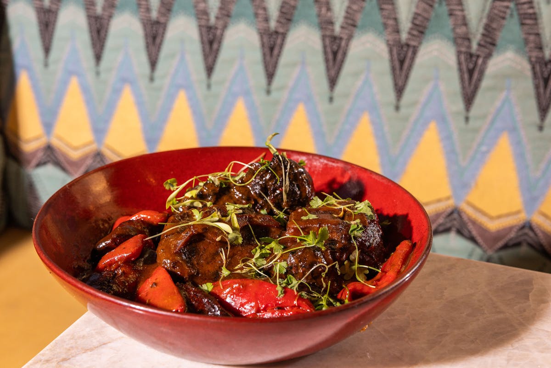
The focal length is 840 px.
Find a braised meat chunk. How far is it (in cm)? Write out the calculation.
Location: (262, 186)
Edges: (196, 192), (312, 183)
Size in pixels = sqrt((312 - 196)**2 + (192 - 183)**2) = 116 px
Actual size ~ 8.0 cm
Depth = focal length * actual size / size in pixels = 840 * 8.0 / 116 = 57.9 cm
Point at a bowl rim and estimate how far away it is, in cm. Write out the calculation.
Location: (202, 317)
Edges: (34, 245), (428, 253)
Size in pixels = sqrt((428 - 34)**2 + (253 - 245)**2) = 394 px
Actual size ~ 21.2 cm
Depth = focal length * actual size / size in pixels = 840 * 21.2 / 394 = 45.2 cm
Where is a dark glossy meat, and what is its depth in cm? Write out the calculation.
Location: (210, 245)
Edges: (157, 259), (279, 227)
Size in pixels = sqrt((279 - 157)**2 + (259 - 227)**2) = 126 px
Actual size ~ 7.8 cm
Depth = focal length * actual size / size in pixels = 840 * 7.8 / 126 = 52.0 cm
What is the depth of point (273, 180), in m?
0.575
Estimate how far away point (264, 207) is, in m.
0.579
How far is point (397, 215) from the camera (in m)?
0.570
